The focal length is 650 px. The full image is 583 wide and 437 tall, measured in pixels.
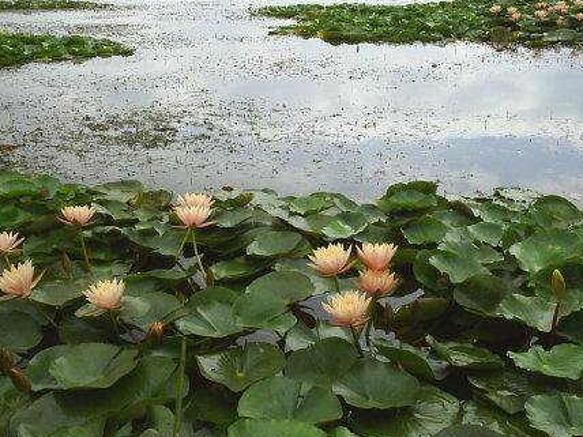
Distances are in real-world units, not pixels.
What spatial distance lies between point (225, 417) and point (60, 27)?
7.64m

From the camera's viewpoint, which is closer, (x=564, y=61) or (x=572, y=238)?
(x=572, y=238)

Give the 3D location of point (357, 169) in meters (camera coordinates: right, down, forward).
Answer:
(0.29, -0.22, 2.88)

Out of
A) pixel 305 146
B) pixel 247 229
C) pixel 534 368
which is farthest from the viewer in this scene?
pixel 305 146

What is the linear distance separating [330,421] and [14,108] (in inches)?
141

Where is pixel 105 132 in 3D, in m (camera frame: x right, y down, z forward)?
(-1.00, -0.46, 3.49)

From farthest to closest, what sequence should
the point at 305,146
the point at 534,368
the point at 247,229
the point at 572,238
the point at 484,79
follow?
the point at 484,79
the point at 305,146
the point at 247,229
the point at 572,238
the point at 534,368

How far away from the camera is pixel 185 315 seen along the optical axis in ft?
4.79

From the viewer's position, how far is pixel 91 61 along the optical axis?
5677 mm

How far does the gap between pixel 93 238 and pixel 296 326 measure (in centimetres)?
80

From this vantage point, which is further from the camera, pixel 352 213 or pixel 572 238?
pixel 352 213

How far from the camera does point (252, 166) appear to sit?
9.61 feet

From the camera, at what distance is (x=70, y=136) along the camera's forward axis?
342 cm

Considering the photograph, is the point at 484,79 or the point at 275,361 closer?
the point at 275,361

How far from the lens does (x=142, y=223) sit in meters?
2.00

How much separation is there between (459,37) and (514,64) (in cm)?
159

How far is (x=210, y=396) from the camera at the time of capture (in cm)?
125

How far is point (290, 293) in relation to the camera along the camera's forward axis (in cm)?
154

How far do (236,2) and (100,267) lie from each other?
986cm

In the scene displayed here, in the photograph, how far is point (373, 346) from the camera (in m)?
1.38

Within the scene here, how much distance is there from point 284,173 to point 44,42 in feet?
14.5

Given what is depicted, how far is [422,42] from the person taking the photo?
647 centimetres

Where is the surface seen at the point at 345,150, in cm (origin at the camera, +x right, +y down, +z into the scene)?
(26, -33, 314)
